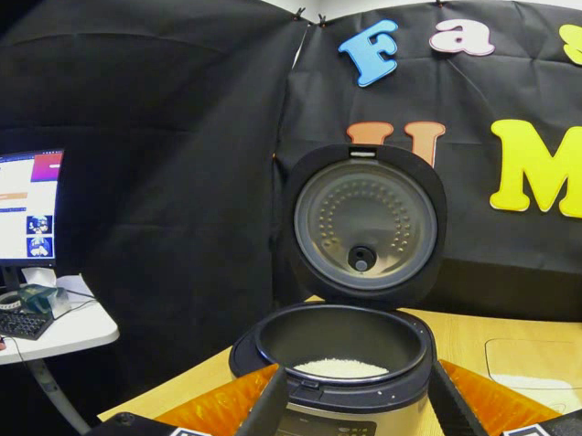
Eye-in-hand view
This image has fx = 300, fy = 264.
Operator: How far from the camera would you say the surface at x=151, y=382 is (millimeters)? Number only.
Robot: 794
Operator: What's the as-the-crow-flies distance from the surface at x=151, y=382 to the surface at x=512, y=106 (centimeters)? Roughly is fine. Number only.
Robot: 152
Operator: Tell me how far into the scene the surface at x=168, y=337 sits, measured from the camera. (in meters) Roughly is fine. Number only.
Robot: 0.85
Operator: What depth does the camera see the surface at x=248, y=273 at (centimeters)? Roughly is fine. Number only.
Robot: 100
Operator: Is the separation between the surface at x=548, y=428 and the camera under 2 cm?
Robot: no
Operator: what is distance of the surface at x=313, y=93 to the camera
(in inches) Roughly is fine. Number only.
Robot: 38
